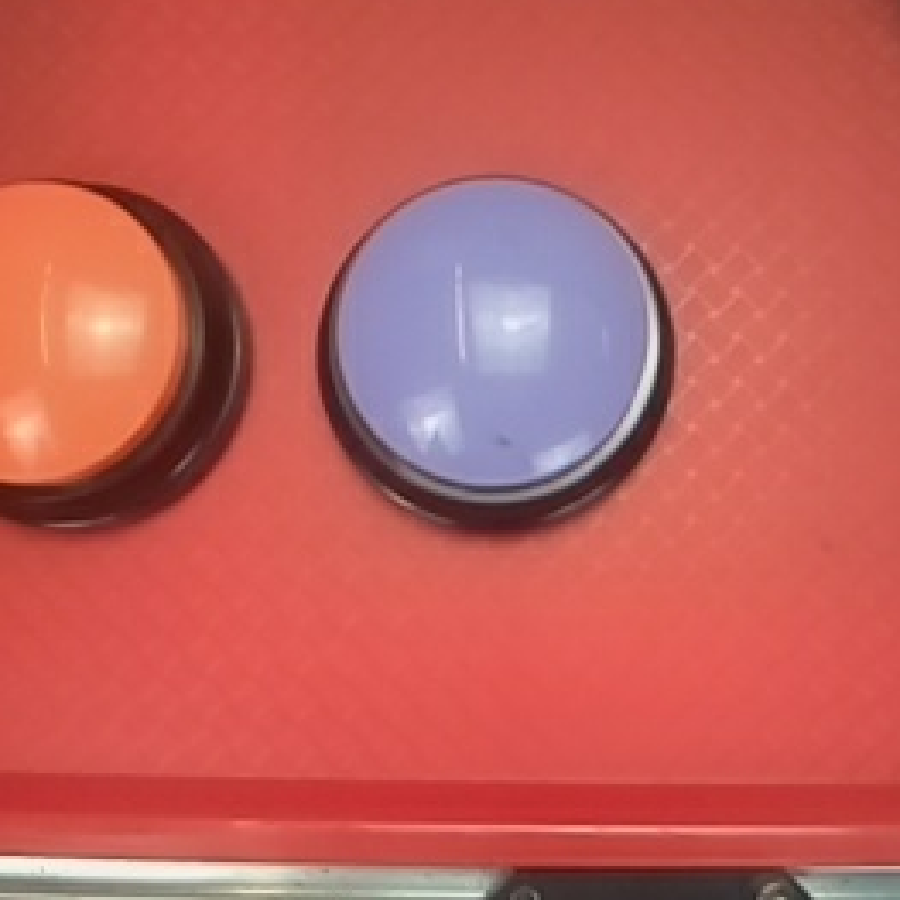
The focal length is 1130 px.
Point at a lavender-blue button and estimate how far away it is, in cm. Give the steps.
Pixel: (491, 340)
Edges: (323, 347), (665, 347)
Apparent size = 665 - 323 = 342 px
Real size ~ 8.0 cm
Distance = focal length * real size / apparent size = 1130 * 8.0 / 342 = 26.4 cm
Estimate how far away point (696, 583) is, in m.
0.288
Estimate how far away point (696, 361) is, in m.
0.291
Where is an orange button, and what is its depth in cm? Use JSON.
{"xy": [39, 340], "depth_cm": 25.1}
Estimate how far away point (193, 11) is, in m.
0.293
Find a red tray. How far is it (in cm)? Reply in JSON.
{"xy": [532, 727], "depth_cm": 28.5}
